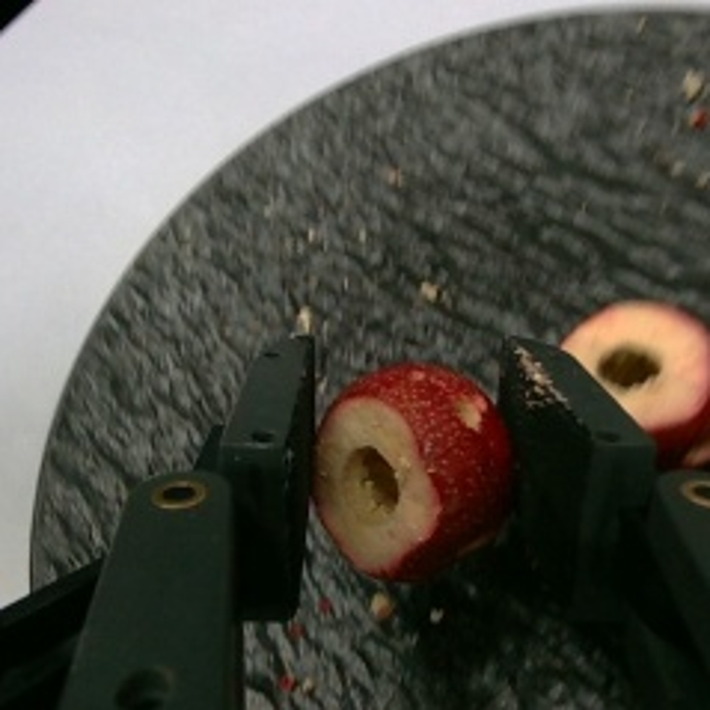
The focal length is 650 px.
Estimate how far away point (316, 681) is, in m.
0.117
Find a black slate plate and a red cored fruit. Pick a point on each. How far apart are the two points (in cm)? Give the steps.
Black slate plate: pixel (503, 173), depth ≈ 16.2 cm
Red cored fruit: pixel (414, 476), depth ≈ 8.5 cm
Gap across the image ≈ 6.8 cm
Depth gap = 16.2 - 8.5 = 7.7 cm
Straight-line distance = sqrt(gap across the image^2 + depth gap^2) = sqrt(6.8^2 + 7.7^2) = 10.3 cm
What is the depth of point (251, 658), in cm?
12.3
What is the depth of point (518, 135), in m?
0.164
